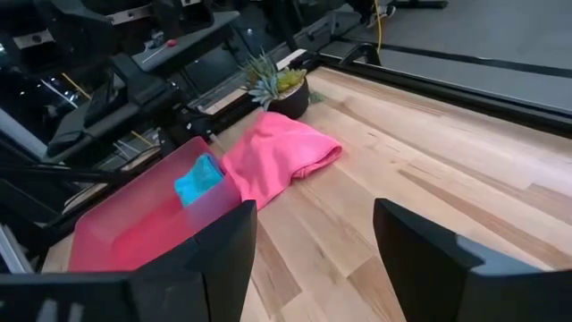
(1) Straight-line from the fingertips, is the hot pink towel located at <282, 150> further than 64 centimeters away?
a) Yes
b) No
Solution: b
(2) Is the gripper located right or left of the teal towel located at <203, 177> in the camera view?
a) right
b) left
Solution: a
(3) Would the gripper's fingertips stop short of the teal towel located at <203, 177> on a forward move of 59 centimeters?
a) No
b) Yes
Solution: a
